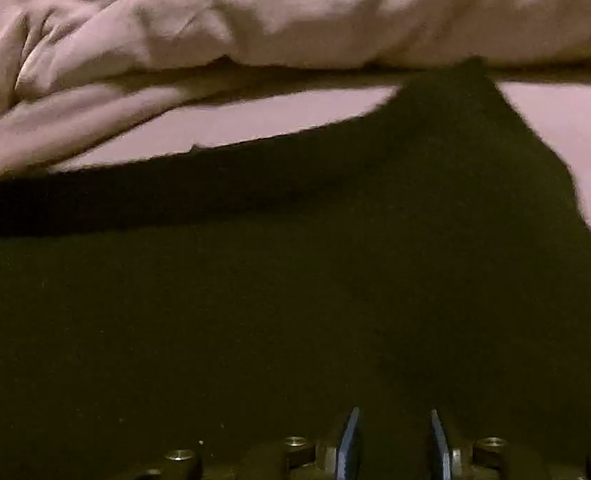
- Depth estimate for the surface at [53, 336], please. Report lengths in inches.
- 8.0 in
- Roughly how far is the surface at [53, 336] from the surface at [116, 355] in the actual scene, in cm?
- 3.7 cm
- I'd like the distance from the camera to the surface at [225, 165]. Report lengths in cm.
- 26.4 cm
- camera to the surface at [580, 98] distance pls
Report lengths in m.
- 0.390 m
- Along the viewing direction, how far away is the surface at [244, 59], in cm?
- 47.2 cm
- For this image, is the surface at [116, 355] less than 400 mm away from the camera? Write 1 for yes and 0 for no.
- 1
